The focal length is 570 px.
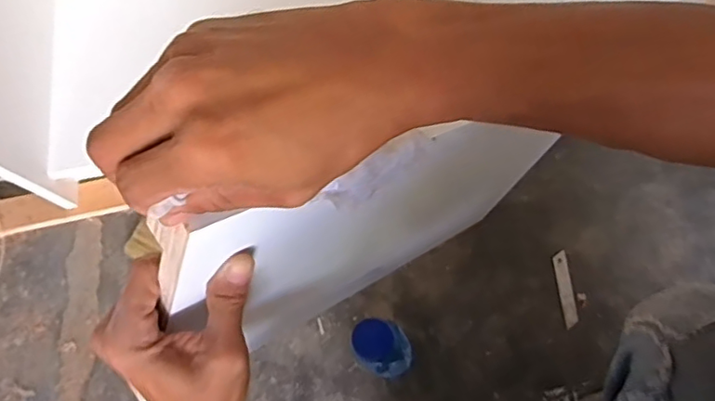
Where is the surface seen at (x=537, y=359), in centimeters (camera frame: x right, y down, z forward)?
(23.7, 20.9, 71.6)

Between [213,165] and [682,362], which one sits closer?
[213,165]

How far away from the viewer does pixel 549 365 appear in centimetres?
71.1

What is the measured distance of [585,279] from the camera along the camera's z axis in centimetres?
73.7

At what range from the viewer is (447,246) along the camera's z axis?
0.785m

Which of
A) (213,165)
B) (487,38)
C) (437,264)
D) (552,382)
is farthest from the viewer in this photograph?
(437,264)

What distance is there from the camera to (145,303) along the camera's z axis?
1.115ft

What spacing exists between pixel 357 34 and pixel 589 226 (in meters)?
0.618

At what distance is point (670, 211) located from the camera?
29.09 inches

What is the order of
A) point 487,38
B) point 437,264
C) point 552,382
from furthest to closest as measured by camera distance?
point 437,264 > point 552,382 > point 487,38

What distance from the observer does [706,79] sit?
0.759 ft

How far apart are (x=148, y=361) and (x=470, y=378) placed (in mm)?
490

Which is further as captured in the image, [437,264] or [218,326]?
[437,264]

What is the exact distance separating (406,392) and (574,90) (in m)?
0.574

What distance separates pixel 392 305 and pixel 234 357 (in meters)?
0.455

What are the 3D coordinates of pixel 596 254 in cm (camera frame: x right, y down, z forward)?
(32.5, 7.4, 74.2)

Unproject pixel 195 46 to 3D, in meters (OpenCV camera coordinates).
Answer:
(-0.061, -0.058, 0.227)

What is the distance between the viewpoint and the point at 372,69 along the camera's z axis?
0.750 feet

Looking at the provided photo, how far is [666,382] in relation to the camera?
326 millimetres

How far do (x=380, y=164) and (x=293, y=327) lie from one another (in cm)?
47.0

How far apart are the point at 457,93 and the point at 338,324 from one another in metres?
0.586

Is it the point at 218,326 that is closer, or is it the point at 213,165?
the point at 213,165

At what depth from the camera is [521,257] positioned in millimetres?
766
